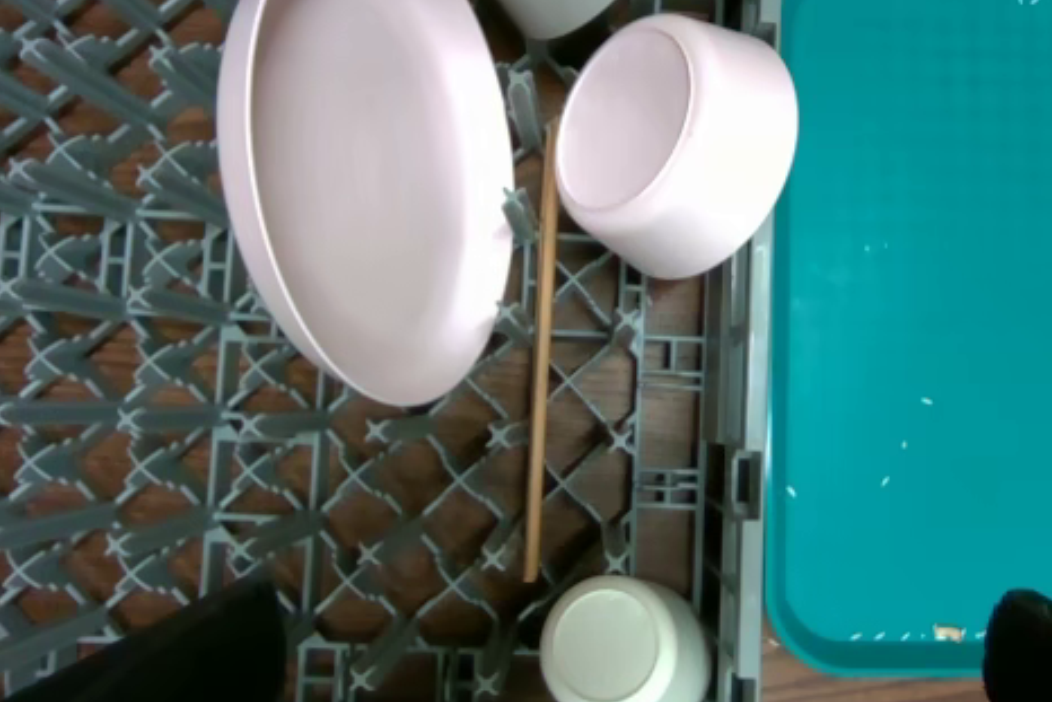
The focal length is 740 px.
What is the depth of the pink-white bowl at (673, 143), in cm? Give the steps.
Physical size ≈ 10.3 cm
Edges: (618, 256), (730, 32)
Size in the image = √((730 − 618)² + (256 − 32)²) = 250 px
Depth = focal length × physical size ÷ size in the image = 740 × 10.3 ÷ 250 = 30.5 cm
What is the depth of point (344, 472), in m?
0.380
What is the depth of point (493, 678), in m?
0.366
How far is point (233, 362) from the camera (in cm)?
37.8
